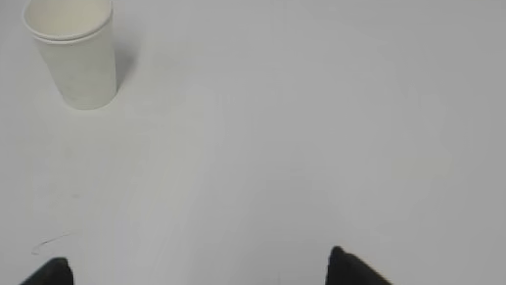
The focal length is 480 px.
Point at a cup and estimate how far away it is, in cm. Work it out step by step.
Location: (68, 18)
Edges: (38, 48), (113, 44)
Size in pixels = sqrt((113 - 38)**2 + (48 - 44)**2) = 75 px
Physical size ~ 6.1 cm
Distance from the camera = focal length * physical size / size in pixels = 480 * 6.1 / 75 = 39.0 cm
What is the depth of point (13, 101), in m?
0.453
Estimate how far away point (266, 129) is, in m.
0.430
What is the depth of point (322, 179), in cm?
39.6
